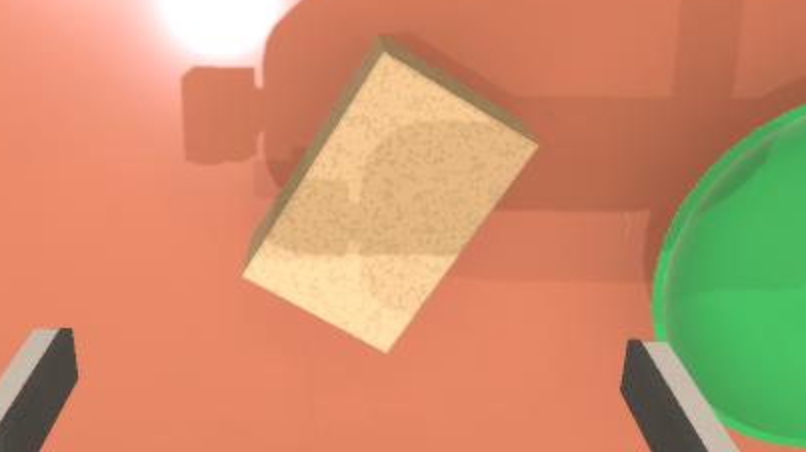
Prompt: Figure out the three-component gripper-frame offset to the box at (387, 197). In cm, please. Positive means right and down and forward.
Response: [1.0, -0.3, 6.8]

Prompt: what's the side-to-side gap from the fingers to the point at (743, 323)
In cm, please. Use signs: + is right.
Response: 12.0

Prompt: How deep is the point at (743, 323) relative to the fingertips, in the gripper's pointing direction in cm?
Response: 9.0

